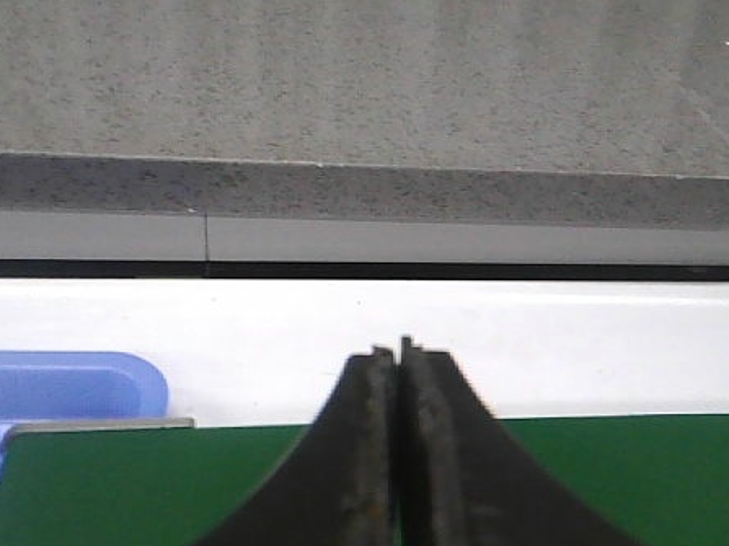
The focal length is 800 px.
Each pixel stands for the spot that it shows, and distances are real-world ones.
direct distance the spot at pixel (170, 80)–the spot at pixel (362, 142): 15.6 cm
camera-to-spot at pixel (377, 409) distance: 10.0 cm
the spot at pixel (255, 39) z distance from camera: 64.8 cm
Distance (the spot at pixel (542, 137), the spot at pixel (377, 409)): 48.3 cm
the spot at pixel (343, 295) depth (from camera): 55.1 cm
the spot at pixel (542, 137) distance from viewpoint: 55.4 cm
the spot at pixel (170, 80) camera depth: 57.7 cm
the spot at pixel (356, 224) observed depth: 54.5 cm
